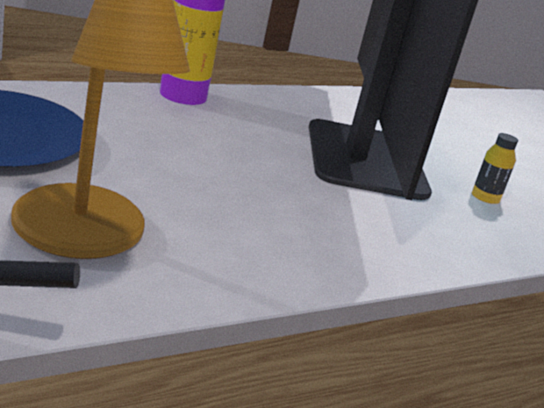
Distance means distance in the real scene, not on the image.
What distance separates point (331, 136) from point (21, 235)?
555 mm

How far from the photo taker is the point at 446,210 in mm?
1100

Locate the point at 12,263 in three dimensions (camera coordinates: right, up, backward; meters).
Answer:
(-0.217, -0.050, -0.668)

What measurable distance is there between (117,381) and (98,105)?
1.12 metres

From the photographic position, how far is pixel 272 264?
880mm

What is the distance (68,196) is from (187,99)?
1.310ft

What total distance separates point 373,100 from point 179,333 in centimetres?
52.0

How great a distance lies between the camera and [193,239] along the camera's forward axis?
0.89 meters

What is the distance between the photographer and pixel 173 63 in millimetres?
650

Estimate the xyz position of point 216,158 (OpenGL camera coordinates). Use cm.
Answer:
(-7.6, 6.2, -109.1)

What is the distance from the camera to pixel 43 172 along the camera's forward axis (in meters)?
0.95

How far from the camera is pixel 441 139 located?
1.34 m

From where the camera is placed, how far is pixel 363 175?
1121 millimetres

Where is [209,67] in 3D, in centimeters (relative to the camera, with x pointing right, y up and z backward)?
(-9.7, 21.1, -123.0)

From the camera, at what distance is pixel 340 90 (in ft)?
4.79

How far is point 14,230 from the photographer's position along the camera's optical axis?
32.38 inches
